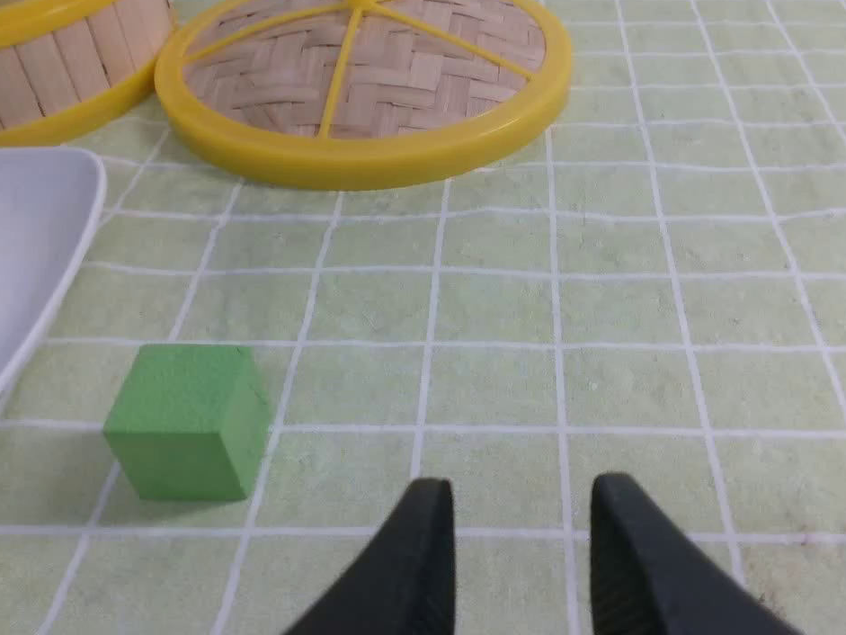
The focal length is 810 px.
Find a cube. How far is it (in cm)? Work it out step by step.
Location: (184, 431)
Endpoints: (107, 420), (268, 424)
Span in the image = sqrt((268 - 107)^2 + (424 - 420)^2) = 161 px
True span ≈ 4.9 cm
Depth = focal length * true span / span in the image = 810 * 4.9 / 161 = 24.7 cm
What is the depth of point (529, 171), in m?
0.388
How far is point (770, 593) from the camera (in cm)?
23.0
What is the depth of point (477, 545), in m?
0.242
